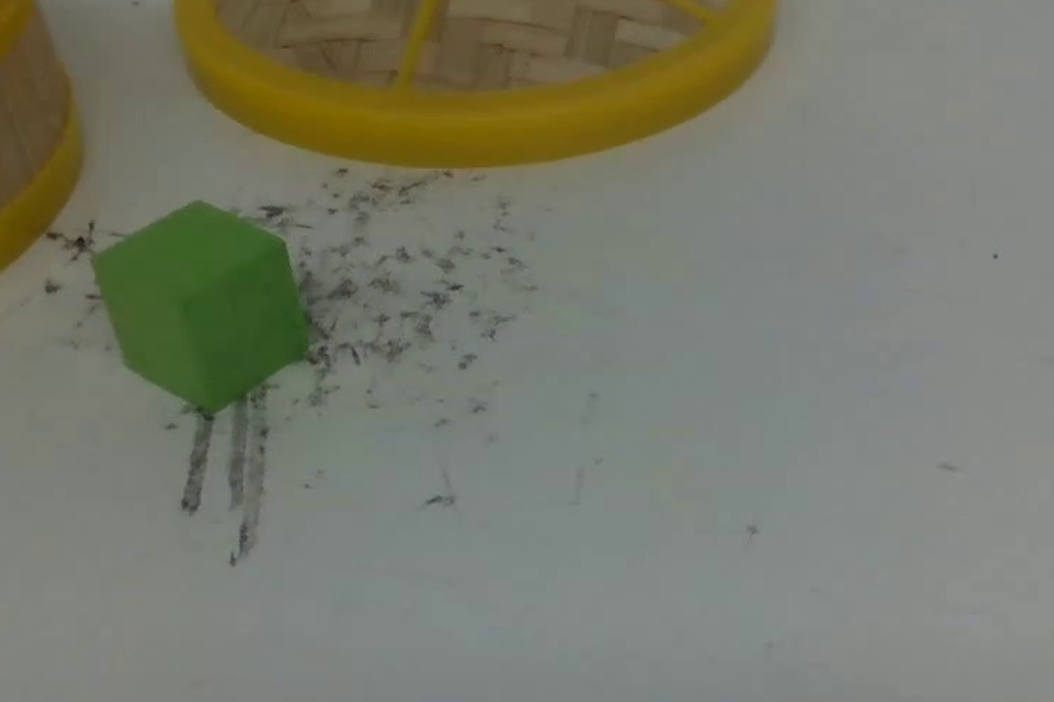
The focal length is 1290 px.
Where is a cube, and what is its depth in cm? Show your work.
Pixel: (198, 286)
Edges: (160, 219), (252, 390)
Apparent span = √((252 − 160)² + (390 − 219)²) = 194 px
Physical span ≈ 4.7 cm
Depth = focal length × physical span / apparent span = 1290 × 4.7 / 194 = 31.3 cm
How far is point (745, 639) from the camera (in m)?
0.268
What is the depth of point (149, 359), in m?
0.325
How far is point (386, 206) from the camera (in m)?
0.392
